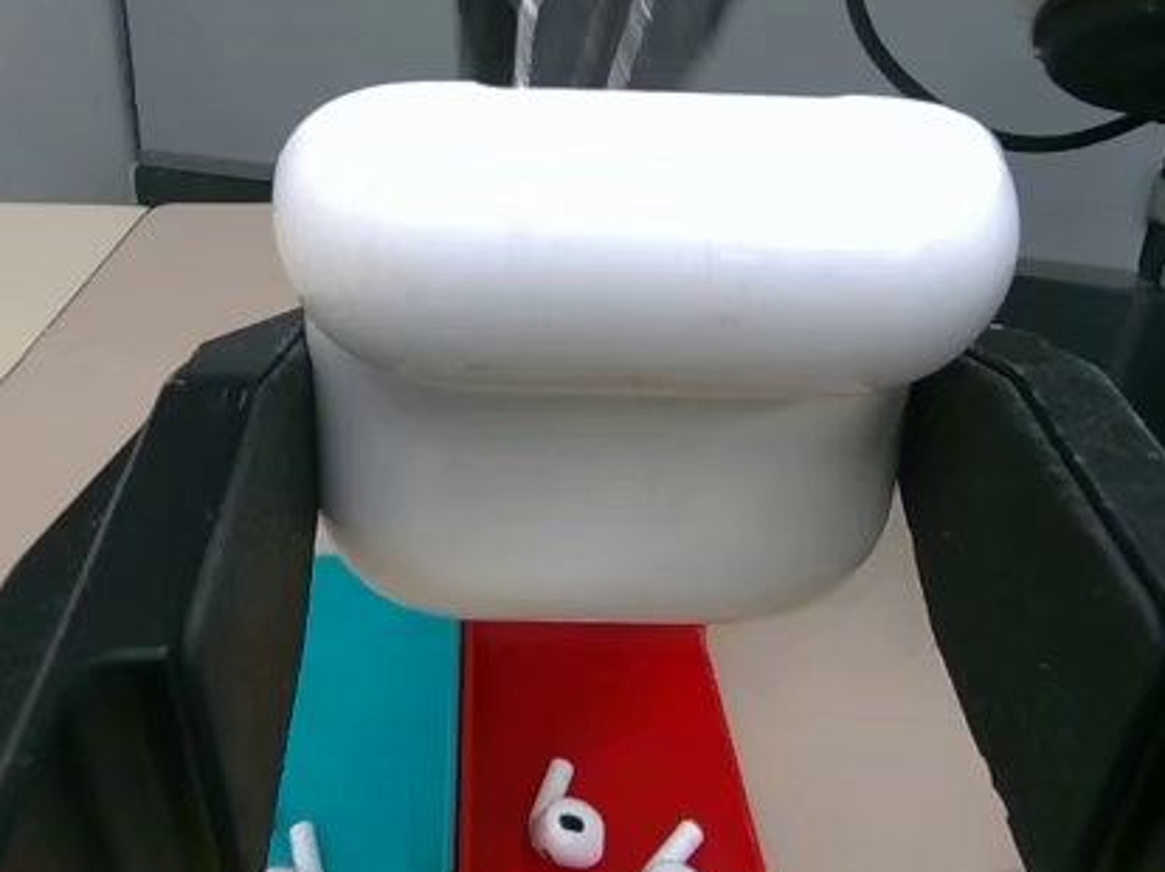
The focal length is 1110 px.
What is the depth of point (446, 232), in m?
0.071
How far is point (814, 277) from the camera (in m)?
0.072
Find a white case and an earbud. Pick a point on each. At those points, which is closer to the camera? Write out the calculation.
White case: pixel (623, 327), depth ≈ 7.3 cm
Earbud: pixel (567, 831), depth ≈ 27.2 cm
Comparison: 7.3 < 27.2
Answer: white case
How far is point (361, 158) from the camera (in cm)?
7.3
